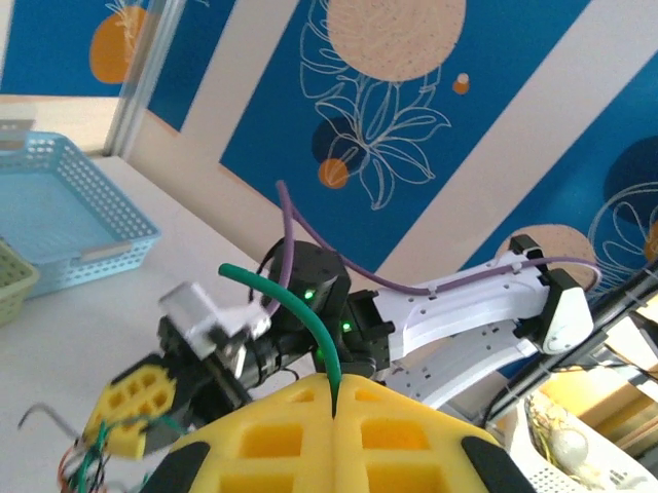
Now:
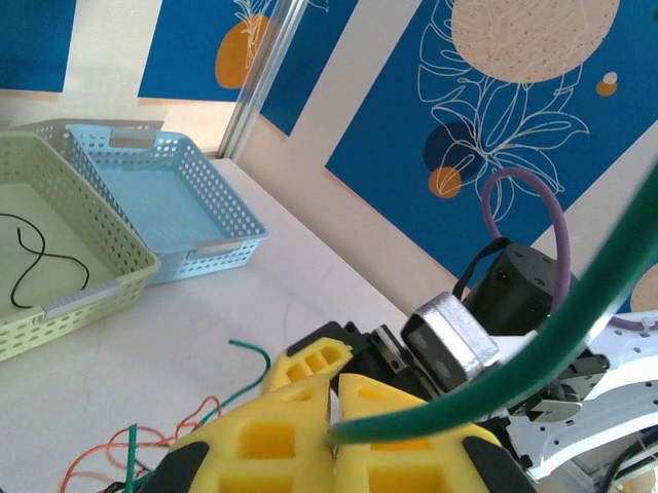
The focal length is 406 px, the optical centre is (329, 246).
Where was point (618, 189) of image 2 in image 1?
[476, 175]
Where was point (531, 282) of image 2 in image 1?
moved
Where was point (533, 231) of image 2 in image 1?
[412, 215]
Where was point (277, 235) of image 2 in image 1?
[172, 234]
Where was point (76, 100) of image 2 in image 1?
out of view
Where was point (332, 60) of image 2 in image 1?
[217, 55]
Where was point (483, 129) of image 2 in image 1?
[363, 124]
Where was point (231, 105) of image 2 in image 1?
[114, 100]
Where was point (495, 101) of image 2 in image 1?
[371, 97]
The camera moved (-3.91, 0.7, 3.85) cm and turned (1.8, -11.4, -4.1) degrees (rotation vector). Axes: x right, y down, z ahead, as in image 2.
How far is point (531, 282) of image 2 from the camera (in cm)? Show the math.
In image 1: it moved, so can't triangulate
Depth by eye ~ 25.3 cm
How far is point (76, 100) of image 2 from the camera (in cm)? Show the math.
In image 1: out of view, so can't triangulate
Depth by eye ~ 61.8 cm
